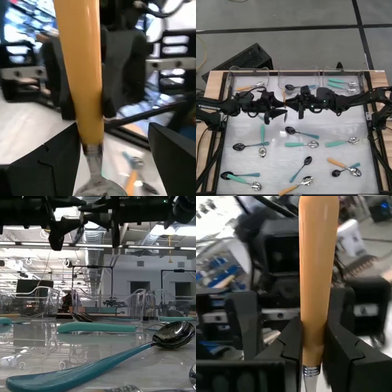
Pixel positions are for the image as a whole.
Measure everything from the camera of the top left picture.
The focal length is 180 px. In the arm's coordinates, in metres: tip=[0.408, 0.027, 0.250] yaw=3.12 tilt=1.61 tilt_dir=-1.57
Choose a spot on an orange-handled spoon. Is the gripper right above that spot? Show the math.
Orange-handled spoon: at (81, 71)
Spot straight below the gripper: (92, 169)
Error right in the image: about -0.034 m
Error up in the image: about -0.022 m (measured in the arm's xy plane; from this camera angle, the point appears above the landing spot)
Image right, in the arm's axes = (cos(yaw), sin(yaw)) = (cos(3.12), sin(3.12)) = (-1.000, 0.022)
Image up, in the arm's axes = (-sin(yaw), cos(yaw)) = (-0.022, -1.000)
Move = error right * image right + error up * image up = -0.034 * (-1.000, 0.022) + (-0.022) * (-0.022, -1.000) = (0.034, 0.021) m
Goal = tip + move = (0.408, 0.027) + (0.034, 0.021) = (0.442, 0.048) m
Distance to move = sqrt(0.034^2 + 0.021^2) = 0.040 m
Lined up (within 0.02 m)? 0.040 >= 0.02, so no
